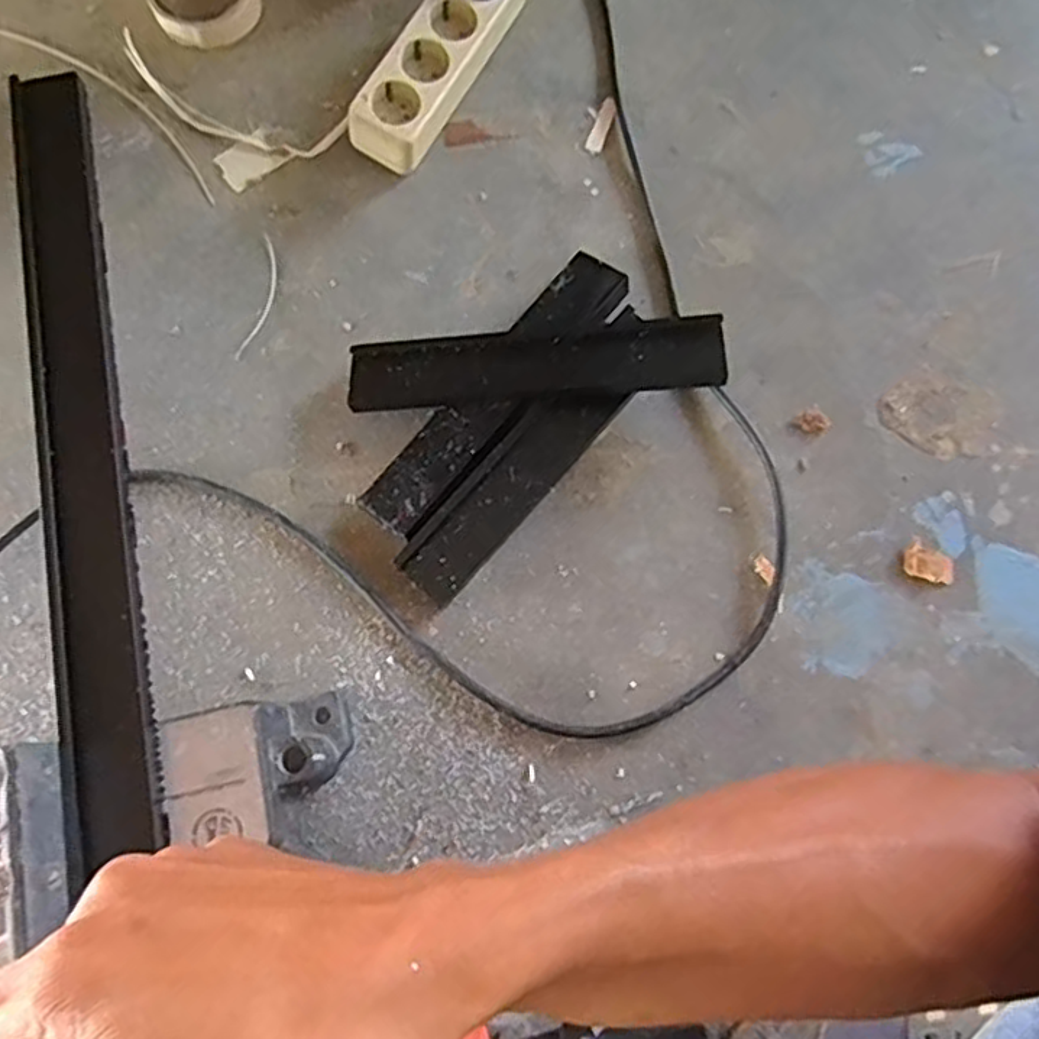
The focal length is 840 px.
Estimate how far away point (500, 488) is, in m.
0.581
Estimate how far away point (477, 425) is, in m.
0.590
